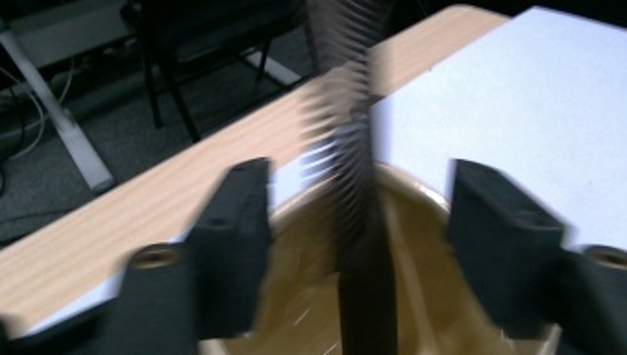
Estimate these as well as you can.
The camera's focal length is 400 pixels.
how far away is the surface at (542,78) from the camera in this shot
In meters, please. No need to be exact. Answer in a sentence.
Relative to the camera, the surface at (542,78) sits at a depth of 0.35 m.
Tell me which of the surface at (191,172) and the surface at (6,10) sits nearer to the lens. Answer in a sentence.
Of the surface at (191,172) and the surface at (6,10), nearest the camera position is the surface at (191,172).
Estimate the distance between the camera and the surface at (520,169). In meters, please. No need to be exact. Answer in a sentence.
The surface at (520,169) appears at a camera distance of 0.28 m.
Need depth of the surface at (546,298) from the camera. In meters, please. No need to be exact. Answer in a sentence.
In this image, the depth of the surface at (546,298) is roughly 0.07 m.
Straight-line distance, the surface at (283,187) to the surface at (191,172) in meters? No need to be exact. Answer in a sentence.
A straight line from the surface at (283,187) to the surface at (191,172) would be 0.10 m long.
